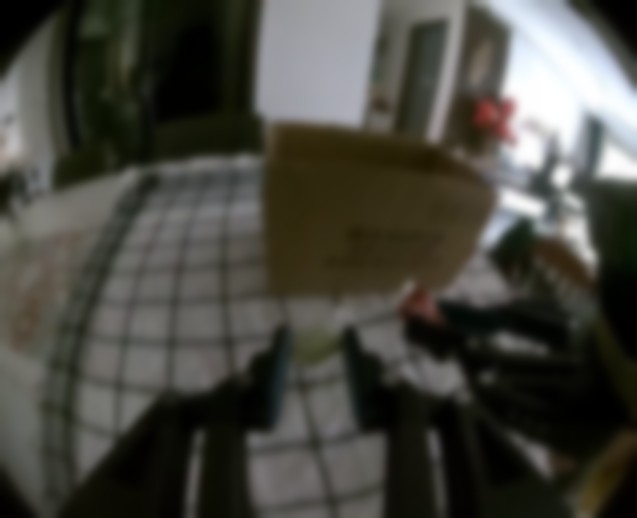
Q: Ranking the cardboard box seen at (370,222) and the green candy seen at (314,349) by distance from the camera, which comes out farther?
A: cardboard box
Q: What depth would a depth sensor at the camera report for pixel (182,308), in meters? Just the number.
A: 0.234
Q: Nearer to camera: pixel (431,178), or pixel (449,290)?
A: pixel (431,178)
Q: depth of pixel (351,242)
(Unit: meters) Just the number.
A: 0.212
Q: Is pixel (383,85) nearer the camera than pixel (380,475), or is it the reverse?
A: pixel (380,475)
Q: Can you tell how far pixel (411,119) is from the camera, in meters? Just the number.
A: 2.558
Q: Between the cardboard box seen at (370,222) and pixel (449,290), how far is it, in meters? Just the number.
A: 0.175
